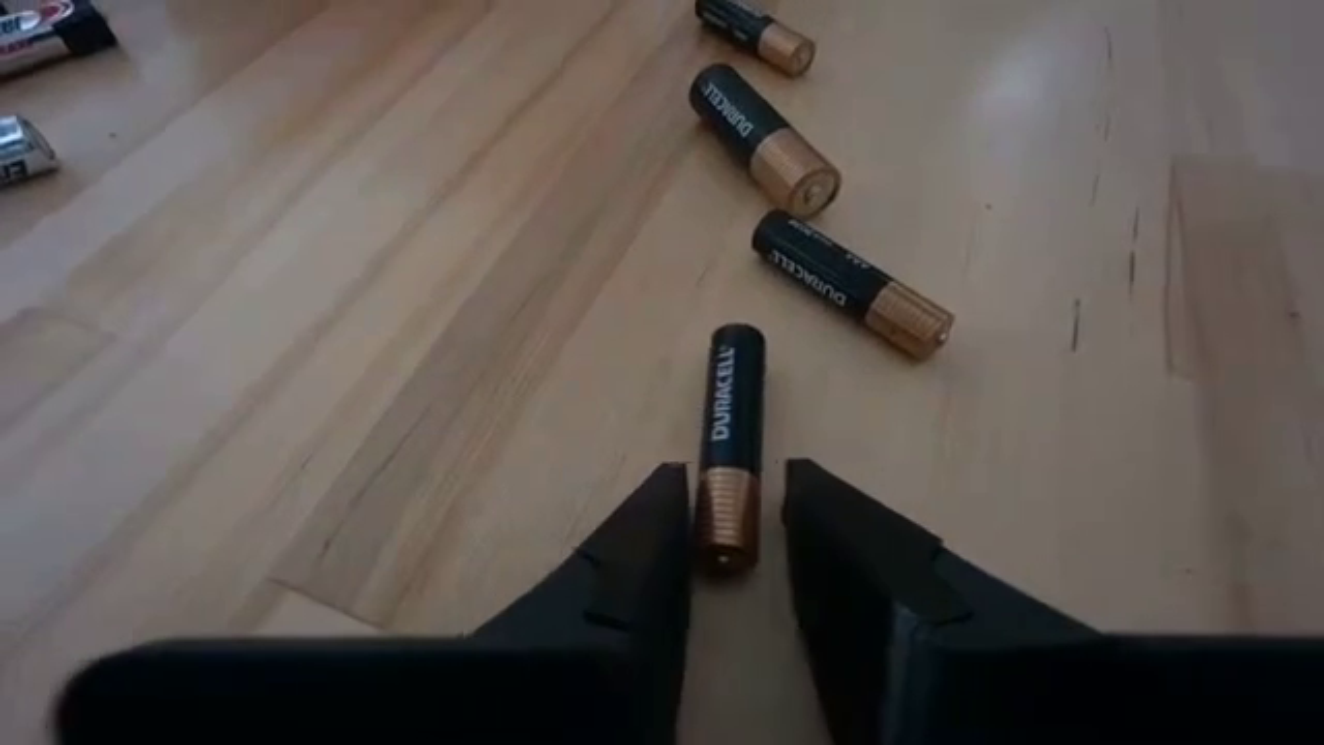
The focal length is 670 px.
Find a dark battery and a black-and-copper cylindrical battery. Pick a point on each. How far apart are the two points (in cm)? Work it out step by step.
Dark battery: pixel (737, 354), depth ~ 11.8 cm
Black-and-copper cylindrical battery: pixel (793, 172), depth ~ 14.5 cm
Difference in the image plane ~ 4.3 cm
Depth difference = 14.5 - 11.8 = 2.7 cm
Distance = sqrt(difference in the image plane**2 + depth difference**2) = sqrt(4.3**2 + 2.7**2) = 5.1 cm
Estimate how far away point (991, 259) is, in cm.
14.3
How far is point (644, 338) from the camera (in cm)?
13.3
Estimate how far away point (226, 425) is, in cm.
12.5
